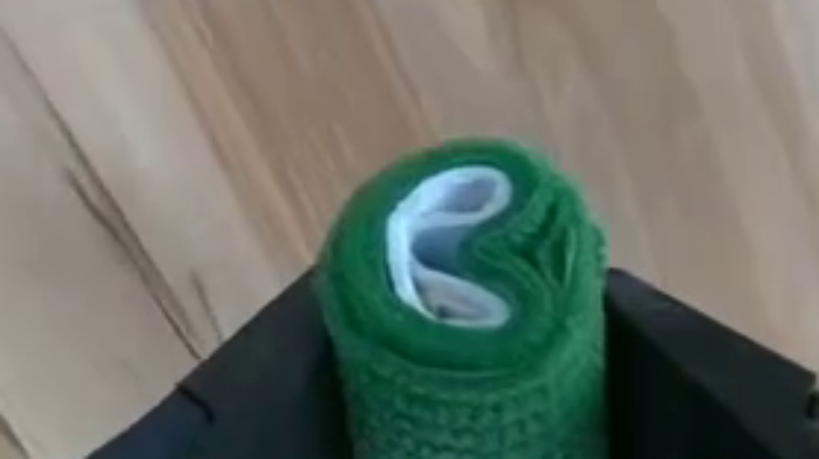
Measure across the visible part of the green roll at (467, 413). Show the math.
Real size ~ 2.3 cm
Endpoints: (352, 429), (603, 396)
Size in pixels = sqrt((603 - 352)**2 + (429 - 396)**2) = 253 px
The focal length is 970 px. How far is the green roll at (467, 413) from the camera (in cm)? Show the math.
Depth = focal length * real size / size in pixels = 970 * 2.3 / 253 = 8.8 cm
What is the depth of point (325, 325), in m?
0.09
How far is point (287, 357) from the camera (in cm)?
8.1
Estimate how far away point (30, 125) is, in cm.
14.9
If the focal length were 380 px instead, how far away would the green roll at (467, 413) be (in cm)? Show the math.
Depth = focal length * real size / size in pixels = 380 * 2.3 / 253 = 3.5 cm
